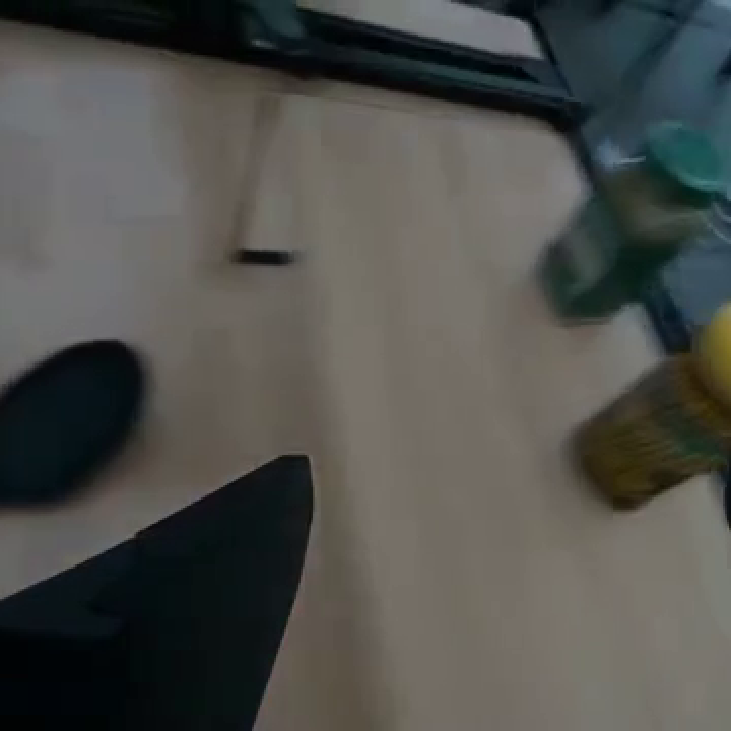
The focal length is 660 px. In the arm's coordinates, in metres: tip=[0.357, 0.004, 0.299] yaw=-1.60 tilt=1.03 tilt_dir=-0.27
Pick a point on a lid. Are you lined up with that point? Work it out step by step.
Lid: at (683, 155)
Where the gripper would land, going straight down: (262, 727)
Offset right in the picture: about 0.114 m
Offset up in the picture: about 0.201 m
Picture right, in the arm's axes = (cos(yaw), sin(yaw)) = (cos(-1.60), sin(-1.60)) = (-0.029, -1.000)
Picture up, in the arm's axes = (-sin(yaw), cos(yaw)) = (1.000, -0.029)
Move = offset right * picture right + offset up * picture up = 0.114 * (-0.029, -1.000) + 0.201 * (1.000, -0.029) = (0.198, -0.120) m
Target = tip + move = (0.357, 0.004) + (0.198, -0.120) = (0.555, -0.116) m
Distance to move = sqrt(0.198^2 + (-0.120)^2) = 0.232 m
Lined up (within 0.02 m)? 0.232 >= 0.02, so no
